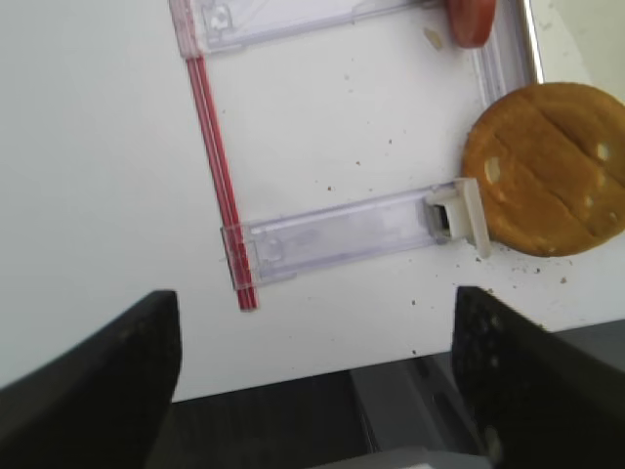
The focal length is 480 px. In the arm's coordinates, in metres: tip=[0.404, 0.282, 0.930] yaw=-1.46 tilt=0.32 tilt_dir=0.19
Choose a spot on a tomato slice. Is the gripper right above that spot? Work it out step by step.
Tomato slice: at (472, 17)
Going straight down, the gripper lands at: (319, 242)
Offset right in the picture ≈ 0.073 m
Offset up in the picture ≈ 0.116 m
Picture right, in the arm's axes = (cos(yaw), sin(yaw)) = (cos(-1.46), sin(-1.46)) = (0.111, -0.994)
Picture up, in the arm's axes = (-sin(yaw), cos(yaw)) = (0.994, 0.111)
Move = offset right × picture right + offset up × picture up = 0.073 × (0.111, -0.994) + 0.116 × (0.994, 0.111) = (0.123, -0.060) m
Target = tip + move = (0.404, 0.282) + (0.123, -0.060) = (0.527, 0.222) m
Length of the move = √(0.123² + (-0.060)²) = 0.137 m
Lined up (within 0.02 m)? 0.137 ≥ 0.02, so no
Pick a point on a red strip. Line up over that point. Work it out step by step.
Red strip: at (209, 124)
Going straight down, the gripper lands at: (319, 242)
Offset right in the picture ≈ -0.065 m
Offset up in the picture ≈ 0.072 m
Picture right, in the arm's axes = (cos(yaw), sin(yaw)) = (cos(-1.46), sin(-1.46)) = (0.111, -0.994)
Picture up, in the arm's axes = (-sin(yaw), cos(yaw)) = (0.994, 0.111)
Move = offset right × picture right + offset up × picture up = -0.065 × (0.111, -0.994) + 0.072 × (0.994, 0.111) = (0.064, 0.073) m
Target = tip + move = (0.404, 0.282) + (0.064, 0.073) = (0.468, 0.355) m
Length of the move = √(0.064² + 0.073²) = 0.097 m
Lined up before moving (within 0.02 m)? 0.097 ≥ 0.02, so no
